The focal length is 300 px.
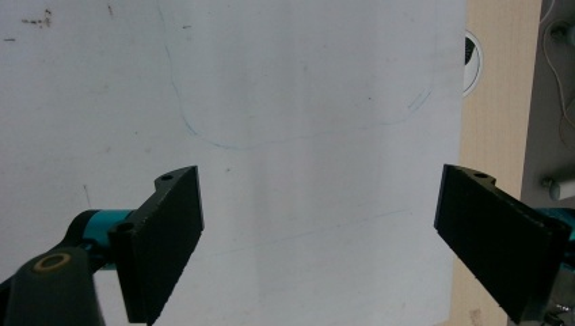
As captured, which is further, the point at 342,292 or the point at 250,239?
the point at 342,292

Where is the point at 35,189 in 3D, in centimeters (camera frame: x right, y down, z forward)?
(-14.7, 1.6, 17.1)

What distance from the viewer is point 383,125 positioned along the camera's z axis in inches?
8.55

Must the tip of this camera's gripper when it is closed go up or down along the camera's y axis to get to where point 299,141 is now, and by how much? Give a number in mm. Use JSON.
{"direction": "up", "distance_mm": 21}

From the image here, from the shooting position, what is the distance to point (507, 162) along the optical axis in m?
0.288

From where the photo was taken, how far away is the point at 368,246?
0.240 m

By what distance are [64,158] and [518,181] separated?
0.388 metres

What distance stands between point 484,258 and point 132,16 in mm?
194

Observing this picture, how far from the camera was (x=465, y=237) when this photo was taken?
88 millimetres

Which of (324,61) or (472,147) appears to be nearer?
(324,61)

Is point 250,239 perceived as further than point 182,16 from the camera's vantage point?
Yes

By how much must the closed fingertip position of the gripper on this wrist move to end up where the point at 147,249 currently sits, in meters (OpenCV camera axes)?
(-0.041, 0.014, -0.044)

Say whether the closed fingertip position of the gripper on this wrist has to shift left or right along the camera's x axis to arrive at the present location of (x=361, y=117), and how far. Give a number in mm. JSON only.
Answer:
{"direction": "right", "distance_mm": 44}

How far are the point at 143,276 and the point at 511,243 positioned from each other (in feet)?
0.287

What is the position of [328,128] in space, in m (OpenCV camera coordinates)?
(0.029, -0.024, 0.207)

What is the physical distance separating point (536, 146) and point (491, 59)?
1538 millimetres

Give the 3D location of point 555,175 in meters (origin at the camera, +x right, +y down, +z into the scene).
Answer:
(1.357, 0.067, 1.480)

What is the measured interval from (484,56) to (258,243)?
24.8 cm

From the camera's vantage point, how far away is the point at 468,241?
0.284ft

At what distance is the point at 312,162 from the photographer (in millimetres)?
210

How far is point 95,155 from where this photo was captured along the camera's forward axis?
0.573 ft

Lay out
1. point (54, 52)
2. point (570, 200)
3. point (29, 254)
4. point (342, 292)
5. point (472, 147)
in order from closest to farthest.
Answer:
point (54, 52) → point (29, 254) → point (342, 292) → point (472, 147) → point (570, 200)

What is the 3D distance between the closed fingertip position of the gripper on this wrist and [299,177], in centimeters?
9.8

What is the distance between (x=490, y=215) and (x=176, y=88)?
0.166 meters

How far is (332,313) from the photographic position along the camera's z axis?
0.248 metres

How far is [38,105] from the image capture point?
0.162 metres

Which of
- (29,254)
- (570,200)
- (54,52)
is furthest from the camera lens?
(570,200)
